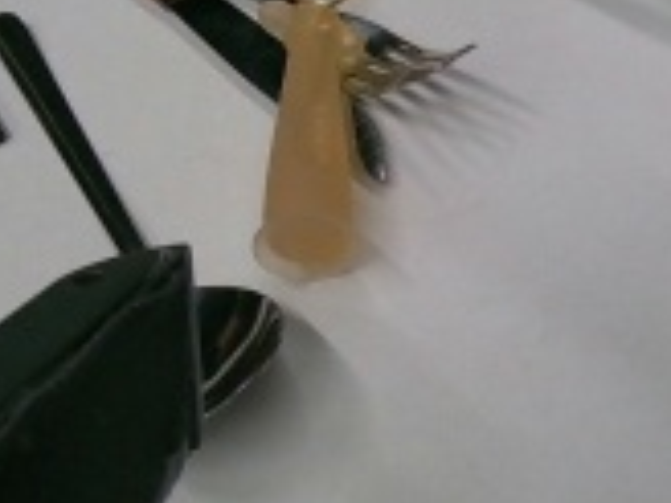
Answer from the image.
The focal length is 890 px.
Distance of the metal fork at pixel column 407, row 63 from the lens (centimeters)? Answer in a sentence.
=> The distance between the lens and the metal fork at pixel column 407, row 63 is 22.3cm.
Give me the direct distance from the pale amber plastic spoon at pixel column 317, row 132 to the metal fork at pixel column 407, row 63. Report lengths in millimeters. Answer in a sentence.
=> The metal fork at pixel column 407, row 63 lies at a distance from the pale amber plastic spoon at pixel column 317, row 132 of about 41mm.
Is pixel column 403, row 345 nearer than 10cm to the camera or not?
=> No
